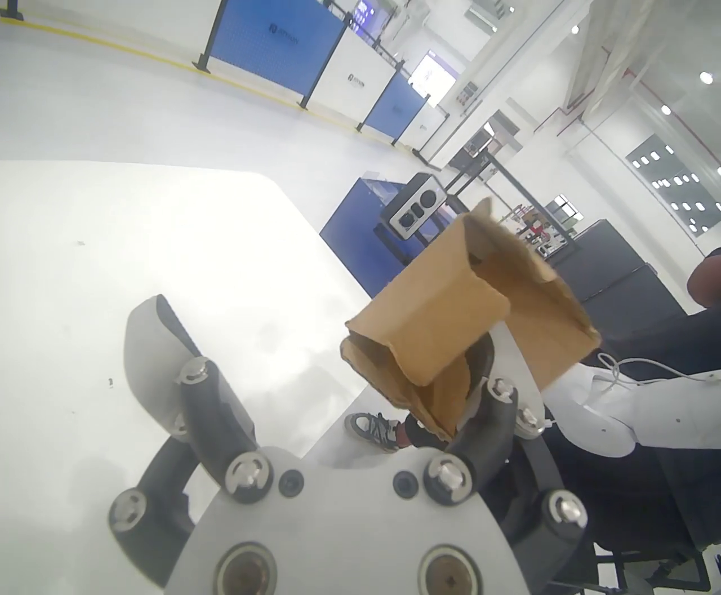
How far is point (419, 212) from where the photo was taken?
279 mm

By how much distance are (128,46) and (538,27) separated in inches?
221.54

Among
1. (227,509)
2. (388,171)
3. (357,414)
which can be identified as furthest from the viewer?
(388,171)

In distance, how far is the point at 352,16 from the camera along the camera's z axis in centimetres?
290.4

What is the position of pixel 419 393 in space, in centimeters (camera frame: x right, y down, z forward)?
(3.4, 4.7, 13.0)

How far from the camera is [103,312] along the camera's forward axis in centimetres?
32.2

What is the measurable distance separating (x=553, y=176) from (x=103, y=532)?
7.678 m

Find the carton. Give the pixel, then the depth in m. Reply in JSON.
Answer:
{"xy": [439, 331], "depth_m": 0.101}

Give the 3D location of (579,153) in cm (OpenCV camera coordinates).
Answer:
(479.1, -300.3, 528.3)

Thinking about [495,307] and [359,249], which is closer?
[495,307]

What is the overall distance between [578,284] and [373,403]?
11.738 ft

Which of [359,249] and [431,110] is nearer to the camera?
[359,249]

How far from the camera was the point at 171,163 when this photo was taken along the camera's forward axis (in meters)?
1.572

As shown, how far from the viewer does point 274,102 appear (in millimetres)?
3134

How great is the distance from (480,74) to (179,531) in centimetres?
642.5

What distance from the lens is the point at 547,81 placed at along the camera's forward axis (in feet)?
16.608

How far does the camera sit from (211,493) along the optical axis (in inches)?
11.12

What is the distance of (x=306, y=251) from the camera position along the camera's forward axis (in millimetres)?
650
